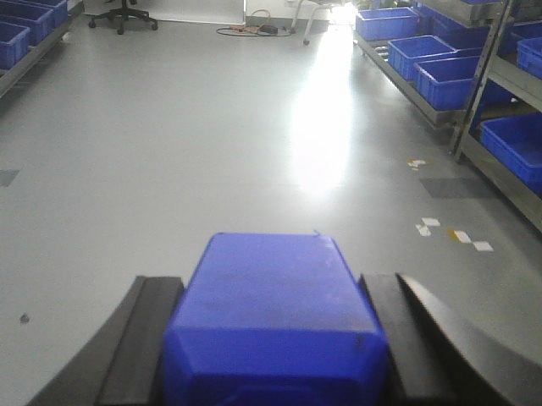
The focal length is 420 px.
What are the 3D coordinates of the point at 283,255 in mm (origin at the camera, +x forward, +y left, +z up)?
(107, -4, -17)

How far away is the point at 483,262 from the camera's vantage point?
5.299ft

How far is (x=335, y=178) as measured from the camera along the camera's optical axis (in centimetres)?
204.6

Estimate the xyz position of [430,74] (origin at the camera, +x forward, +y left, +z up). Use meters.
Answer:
(2.485, -0.953, 0.671)

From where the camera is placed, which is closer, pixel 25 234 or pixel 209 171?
pixel 25 234

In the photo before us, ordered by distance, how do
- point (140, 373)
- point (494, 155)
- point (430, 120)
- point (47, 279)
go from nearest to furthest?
point (140, 373)
point (47, 279)
point (494, 155)
point (430, 120)

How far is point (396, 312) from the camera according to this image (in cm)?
9.5

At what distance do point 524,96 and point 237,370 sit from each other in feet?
6.61

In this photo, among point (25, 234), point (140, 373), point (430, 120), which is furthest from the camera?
point (430, 120)

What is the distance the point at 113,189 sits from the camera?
1854mm

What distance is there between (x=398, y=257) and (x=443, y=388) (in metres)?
1.62

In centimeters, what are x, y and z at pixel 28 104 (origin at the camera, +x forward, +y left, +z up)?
(252.4, 144.1, 50.1)

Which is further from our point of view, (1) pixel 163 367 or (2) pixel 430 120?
(2) pixel 430 120

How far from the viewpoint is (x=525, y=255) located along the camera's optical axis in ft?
5.46

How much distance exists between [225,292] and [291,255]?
0.02 meters

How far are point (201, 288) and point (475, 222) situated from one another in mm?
1950

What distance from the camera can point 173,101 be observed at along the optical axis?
8.854ft

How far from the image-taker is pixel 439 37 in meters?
2.95

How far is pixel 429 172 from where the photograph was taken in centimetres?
214.1

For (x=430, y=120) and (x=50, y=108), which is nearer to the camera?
(x=430, y=120)

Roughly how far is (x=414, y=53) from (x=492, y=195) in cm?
131.6

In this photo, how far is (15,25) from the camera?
2.49 metres

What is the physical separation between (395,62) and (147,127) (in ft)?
5.37
